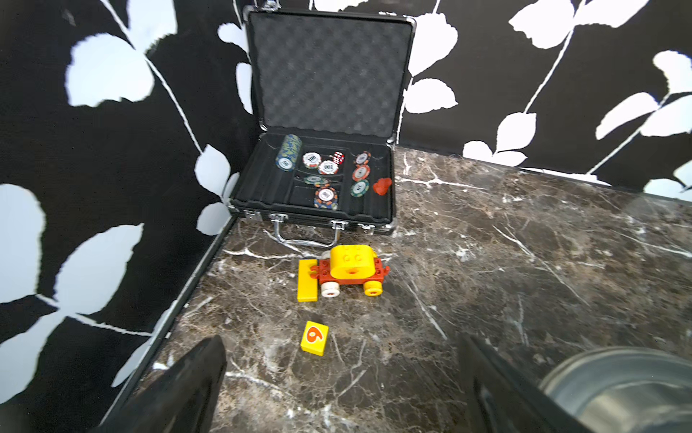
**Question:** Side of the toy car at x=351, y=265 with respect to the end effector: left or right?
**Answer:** Right

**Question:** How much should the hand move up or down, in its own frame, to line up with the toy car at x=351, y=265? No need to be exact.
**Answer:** Down: 12 centimeters

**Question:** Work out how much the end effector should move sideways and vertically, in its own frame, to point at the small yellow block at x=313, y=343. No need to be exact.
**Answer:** Left: 3 centimeters; down: 19 centimeters

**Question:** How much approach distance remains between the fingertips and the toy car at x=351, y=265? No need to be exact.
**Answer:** About 20 centimeters

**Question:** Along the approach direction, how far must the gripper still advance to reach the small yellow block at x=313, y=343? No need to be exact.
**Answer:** About 14 centimeters

